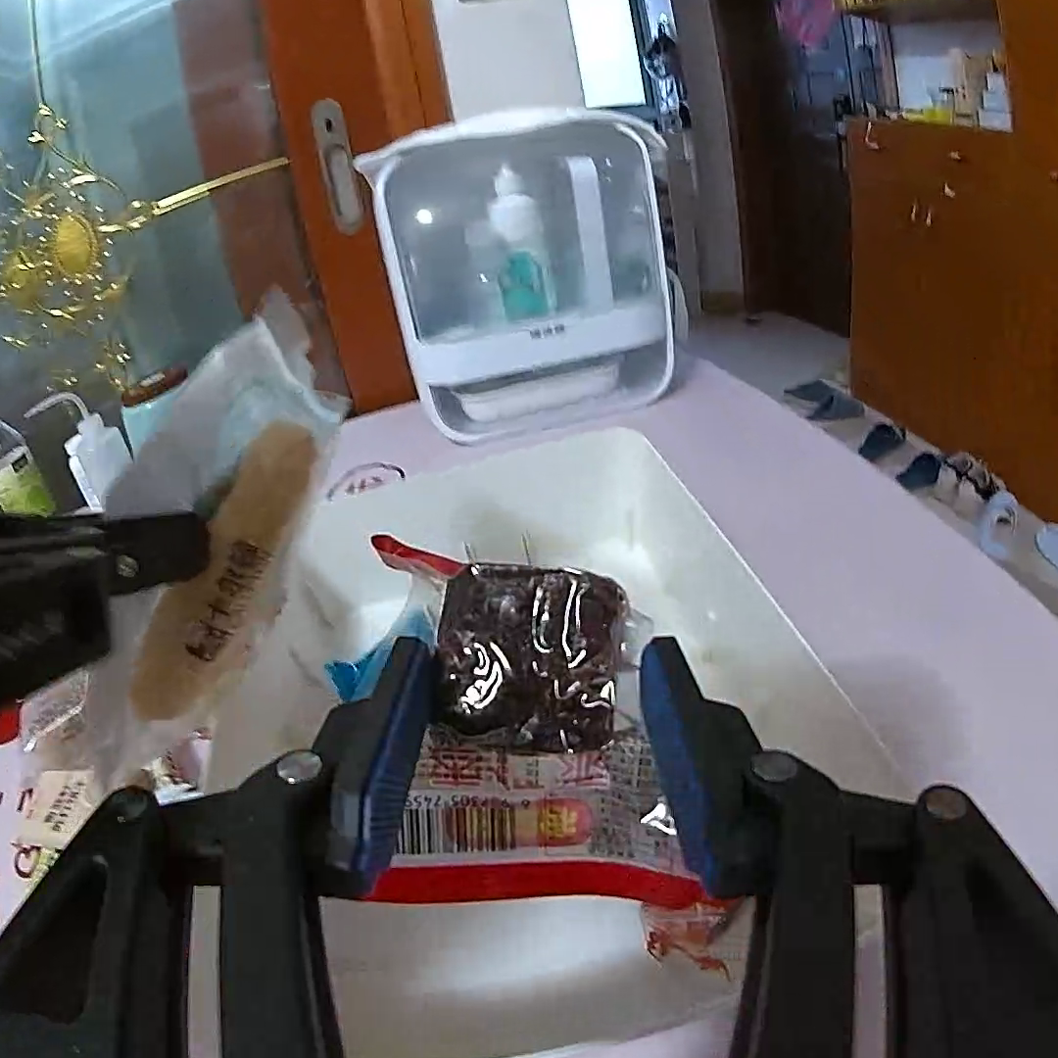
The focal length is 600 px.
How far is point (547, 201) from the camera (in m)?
0.513
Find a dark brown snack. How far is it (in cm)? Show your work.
Pixel: (530, 641)
Edges: (518, 749), (539, 568)
Size in the image = sqrt((539 - 518)**2 + (749 - 568)**2) = 182 px
Actual size ~ 3.6 cm
Depth = focal length * actual size / size in the image = 600 * 3.6 / 182 = 11.9 cm
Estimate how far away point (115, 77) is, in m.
0.453
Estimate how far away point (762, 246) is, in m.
2.976
